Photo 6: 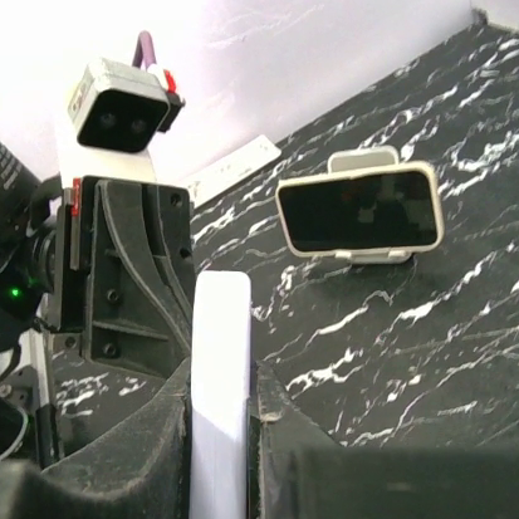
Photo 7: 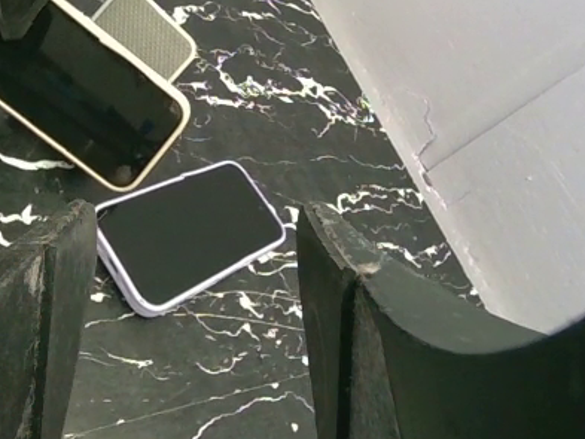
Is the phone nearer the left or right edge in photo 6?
right

